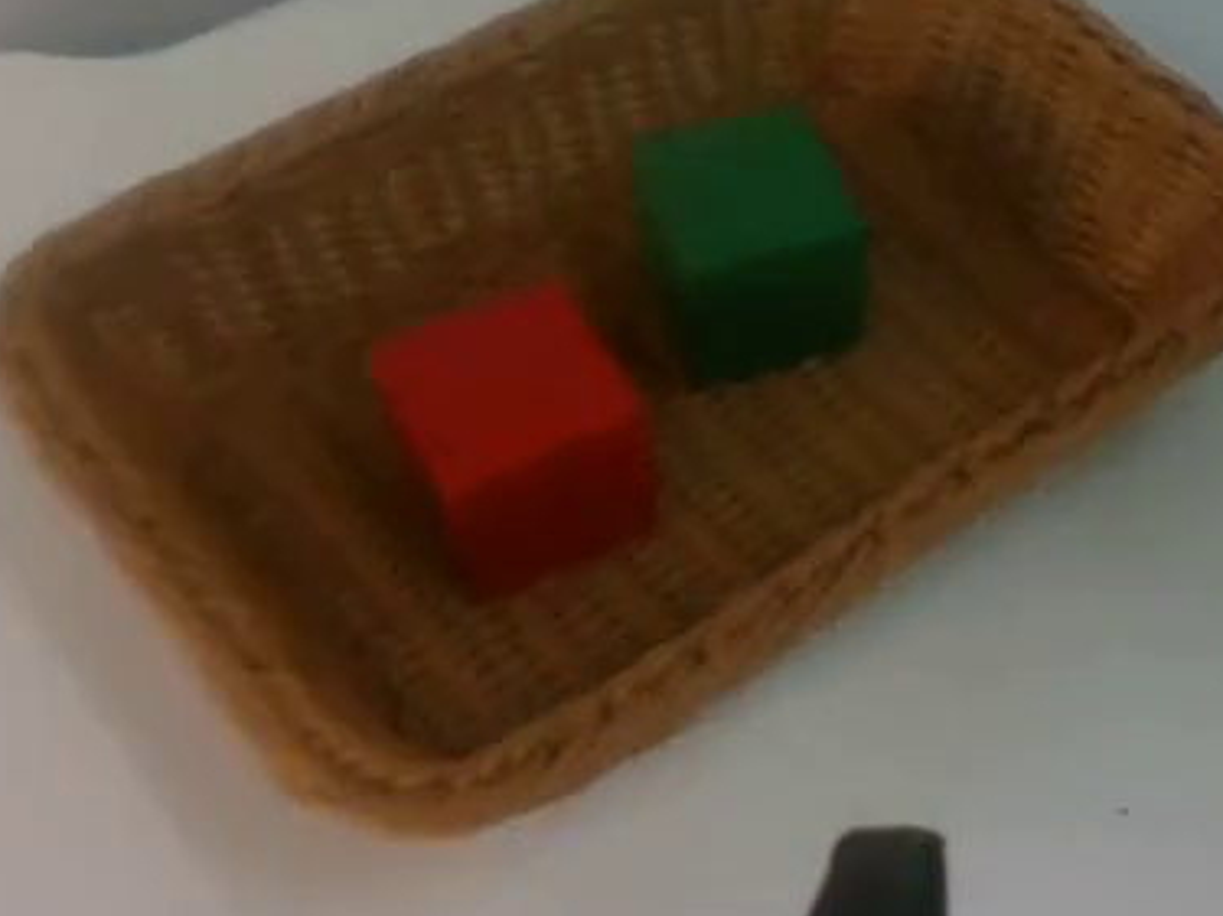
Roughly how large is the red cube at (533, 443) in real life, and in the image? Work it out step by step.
Actual span ~ 6.7 cm
Edge pixels: (470, 308), (587, 559)
Apparent span = sqrt((587 - 470)**2 + (559 - 308)**2) = 277 px
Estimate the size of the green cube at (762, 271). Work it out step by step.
Actual span ~ 6.6 cm
Edge pixels: (733, 119), (781, 366)
Apparent span = sqrt((781 - 733)**2 + (366 - 119)**2) = 252 px
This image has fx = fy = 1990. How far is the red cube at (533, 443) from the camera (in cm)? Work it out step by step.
Distance from the camera = focal length * actual span / apparent span = 1990 * 6.7 / 277 = 48.1 cm
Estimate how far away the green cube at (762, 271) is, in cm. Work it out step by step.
Distance from the camera = focal length * actual span / apparent span = 1990 * 6.6 / 252 = 52.1 cm
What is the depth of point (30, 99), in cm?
59.6
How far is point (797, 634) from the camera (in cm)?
43.4
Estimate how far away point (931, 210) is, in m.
0.579
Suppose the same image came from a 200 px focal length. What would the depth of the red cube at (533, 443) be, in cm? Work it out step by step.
Distance from the camera = focal length * actual span / apparent span = 200 * 6.7 / 277 = 4.8 cm
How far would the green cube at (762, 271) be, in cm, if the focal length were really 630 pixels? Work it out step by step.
Distance from the camera = focal length * actual span / apparent span = 630 * 6.6 / 252 = 16.5 cm
